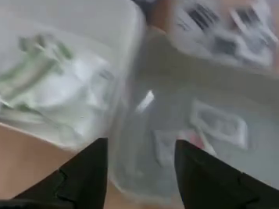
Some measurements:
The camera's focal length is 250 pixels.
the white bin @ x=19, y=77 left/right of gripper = left
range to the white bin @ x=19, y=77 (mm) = 254
